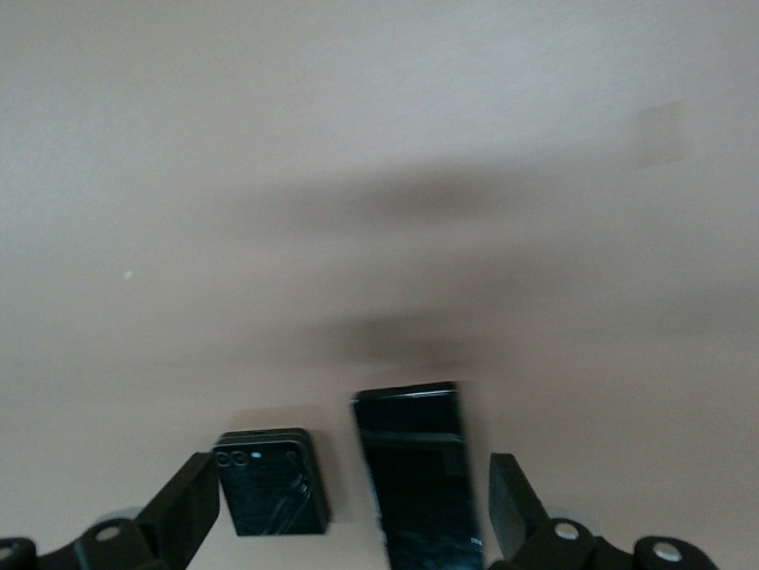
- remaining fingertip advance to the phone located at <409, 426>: 130 millimeters
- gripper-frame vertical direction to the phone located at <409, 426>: down
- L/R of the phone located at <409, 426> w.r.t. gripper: right
